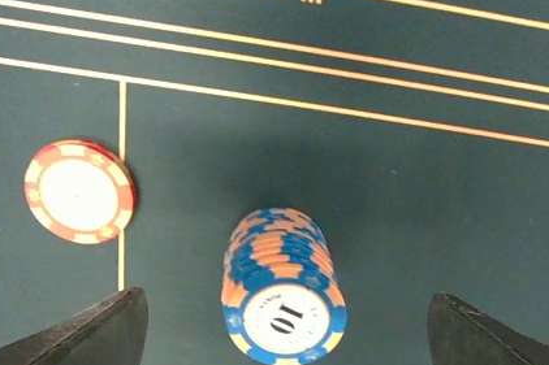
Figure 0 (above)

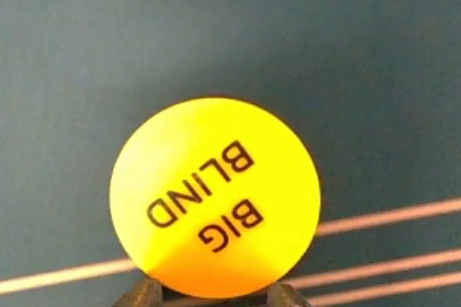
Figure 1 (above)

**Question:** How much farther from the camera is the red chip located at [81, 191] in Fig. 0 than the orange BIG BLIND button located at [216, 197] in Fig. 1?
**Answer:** 5.6 cm.

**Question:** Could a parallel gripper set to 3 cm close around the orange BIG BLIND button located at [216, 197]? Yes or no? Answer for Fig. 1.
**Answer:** No.

